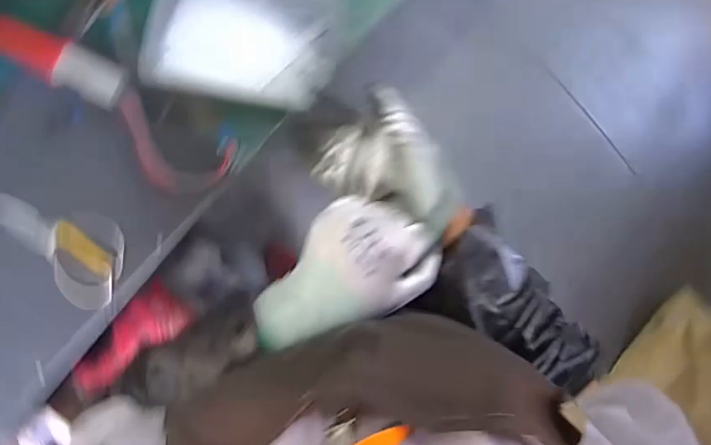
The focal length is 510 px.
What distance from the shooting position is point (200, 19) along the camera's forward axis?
597 mm

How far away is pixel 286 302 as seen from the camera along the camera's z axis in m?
0.370

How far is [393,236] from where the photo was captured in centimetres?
35.9

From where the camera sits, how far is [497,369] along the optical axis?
25.3 cm

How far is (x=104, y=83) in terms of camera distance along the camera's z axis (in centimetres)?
57.0

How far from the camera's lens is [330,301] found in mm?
357

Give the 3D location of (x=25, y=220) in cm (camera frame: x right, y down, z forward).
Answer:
(-45.0, -0.2, 59.5)

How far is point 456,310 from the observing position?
0.402 m

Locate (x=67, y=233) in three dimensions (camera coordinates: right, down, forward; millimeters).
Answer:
(-381, 16, 603)

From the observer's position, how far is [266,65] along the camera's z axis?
23.80 inches

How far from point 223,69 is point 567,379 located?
20.33 inches

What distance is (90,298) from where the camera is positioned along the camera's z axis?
24.18 inches

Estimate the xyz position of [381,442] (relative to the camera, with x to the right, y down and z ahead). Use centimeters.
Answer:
(1.6, 10.0, 22.0)
